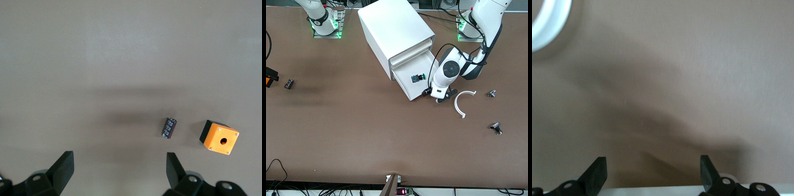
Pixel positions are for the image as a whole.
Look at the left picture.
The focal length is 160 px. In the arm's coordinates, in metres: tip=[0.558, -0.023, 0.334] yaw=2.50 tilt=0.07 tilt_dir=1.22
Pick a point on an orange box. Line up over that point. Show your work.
Orange box: at (219, 137)
Going straight down, the gripper lands at: (124, 97)
Error right in the image: about 0.280 m
Error up in the image: about -0.116 m
Image right, in the arm's axes = (cos(yaw), sin(yaw)) = (cos(2.50), sin(2.50)) = (-0.801, 0.598)
Image up, in the arm's axes = (-sin(yaw), cos(yaw)) = (-0.598, -0.801)
Move = error right * image right + error up * image up = 0.280 * (-0.801, 0.598) + (-0.116) * (-0.598, -0.801) = (-0.155, 0.260) m
Goal = tip + move = (0.558, -0.023) + (-0.155, 0.260) = (0.403, 0.237) m
Distance to move = sqrt((-0.155)^2 + 0.260^2) = 0.303 m
Already lined up (within 0.02 m)? 0.303 >= 0.02, so no
